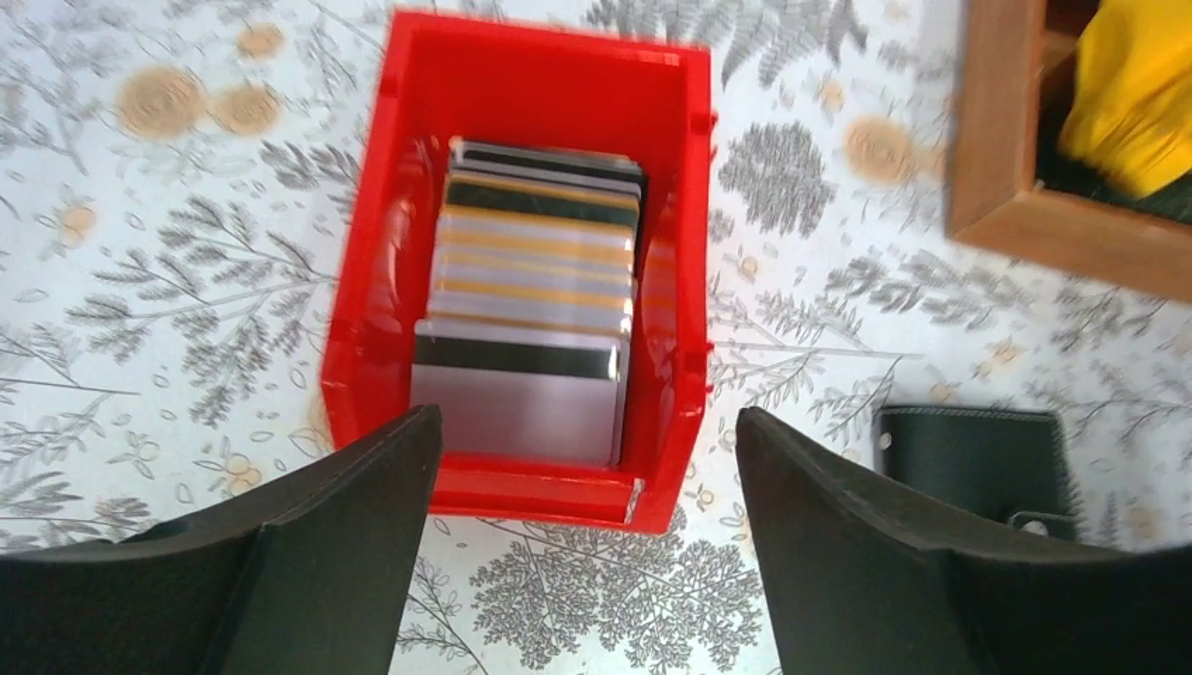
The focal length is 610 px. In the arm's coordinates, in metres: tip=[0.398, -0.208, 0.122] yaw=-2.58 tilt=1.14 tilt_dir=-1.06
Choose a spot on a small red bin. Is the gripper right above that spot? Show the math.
Small red bin: at (519, 85)
Spot straight below the gripper: (569, 452)
Error right in the image: about -0.024 m
Error up in the image: about 0.143 m
Image right, in the arm's axes = (cos(yaw), sin(yaw)) = (cos(-2.58), sin(-2.58)) = (-0.846, -0.533)
Image up, in the arm's axes = (-sin(yaw), cos(yaw)) = (0.533, -0.846)
Move = error right * image right + error up * image up = -0.024 * (-0.846, -0.533) + 0.143 * (0.533, -0.846) = (0.097, -0.108) m
New position = tip + move = (0.398, -0.208) + (0.097, -0.108) = (0.495, -0.316) m
Length of the move = sqrt(0.097^2 + (-0.108)^2) = 0.145 m
Lined up (within 0.02 m)? 0.145 >= 0.02, so no
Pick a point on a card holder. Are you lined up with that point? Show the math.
Card holder: at (974, 456)
Spot straight below the gripper: (569, 452)
Error right in the image: about 0.173 m
Error up in the image: about -0.001 m
Image right, in the arm's axes = (cos(yaw), sin(yaw)) = (cos(-2.58), sin(-2.58)) = (-0.846, -0.533)
Image up, in the arm's axes = (-sin(yaw), cos(yaw)) = (0.533, -0.846)
Move = error right * image right + error up * image up = 0.173 * (-0.846, -0.533) + (-0.001) * (0.533, -0.846) = (-0.147, -0.091) m
New position = tip + move = (0.398, -0.208) + (-0.147, -0.091) = (0.251, -0.299) m
Length of the move = sqrt((-0.147)^2 + (-0.091)^2) = 0.173 m
Lined up (within 0.02 m)? 0.173 >= 0.02, so no
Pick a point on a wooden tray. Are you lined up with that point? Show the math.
Wooden tray: at (1045, 225)
Spot straight below the gripper: (569, 452)
Error right in the image: about 0.213 m
Error up in the image: about 0.101 m
Image right, in the arm's axes = (cos(yaw), sin(yaw)) = (cos(-2.58), sin(-2.58)) = (-0.846, -0.533)
Image up, in the arm's axes = (-sin(yaw), cos(yaw)) = (0.533, -0.846)
Move = error right * image right + error up * image up = 0.213 * (-0.846, -0.533) + 0.101 * (0.533, -0.846) = (-0.126, -0.199) m
New position = tip + move = (0.398, -0.208) + (-0.126, -0.199) = (0.272, -0.407) m
Length of the move = sqrt((-0.126)^2 + (-0.199)^2) = 0.236 m
Lined up (within 0.02 m)? 0.236 >= 0.02, so no
